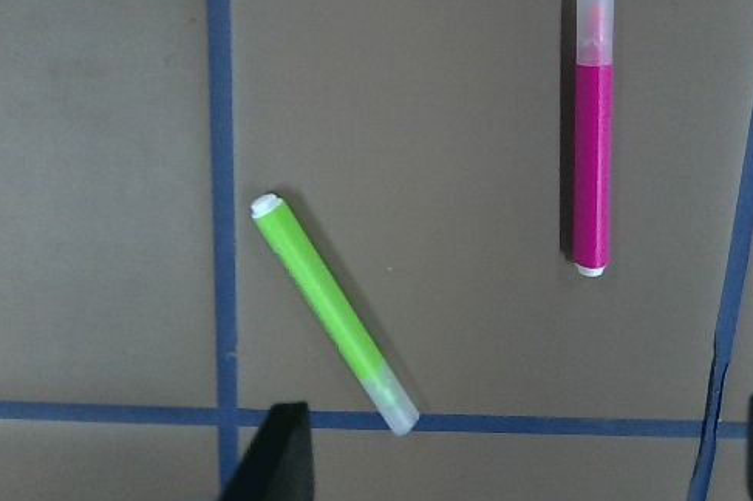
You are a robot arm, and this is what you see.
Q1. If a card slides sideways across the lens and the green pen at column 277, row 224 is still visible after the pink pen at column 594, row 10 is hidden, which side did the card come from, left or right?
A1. right

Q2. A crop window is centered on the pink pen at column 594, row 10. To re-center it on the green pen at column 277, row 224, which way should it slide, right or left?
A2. left

